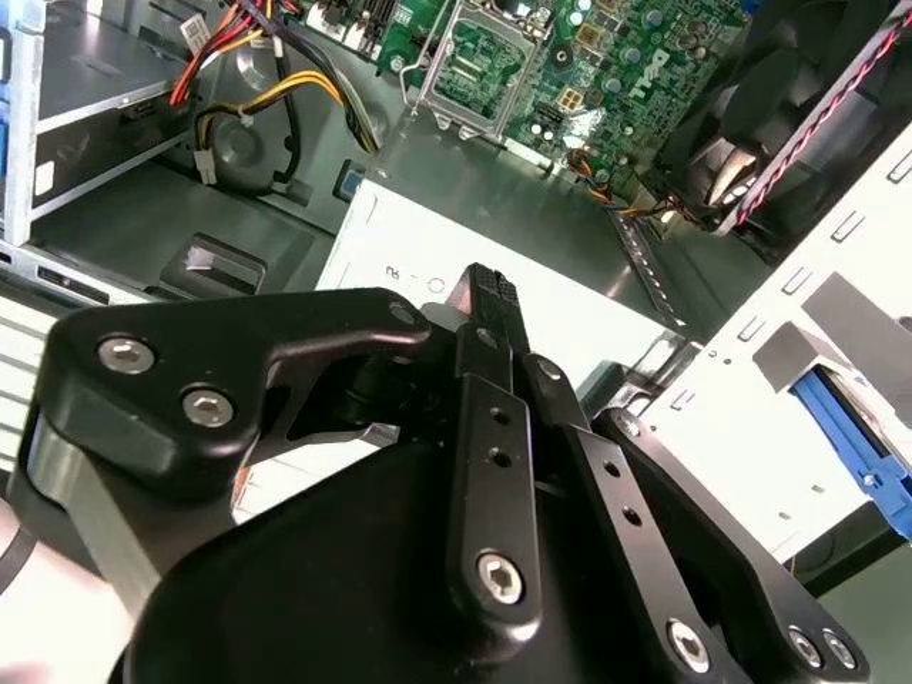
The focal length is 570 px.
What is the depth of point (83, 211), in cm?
27.0
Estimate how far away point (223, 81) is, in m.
0.32
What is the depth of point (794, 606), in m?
0.09
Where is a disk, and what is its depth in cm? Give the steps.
Pixel: (854, 435)
Edge pixels: (847, 467), (884, 438)
Size in pixels = sqrt((884 - 847)^2 + (467 - 438)^2) = 47 px
Real size ≈ 2.5 cm
Depth = focal length * real size / size in pixels = 570 * 2.5 / 47 = 30.3 cm
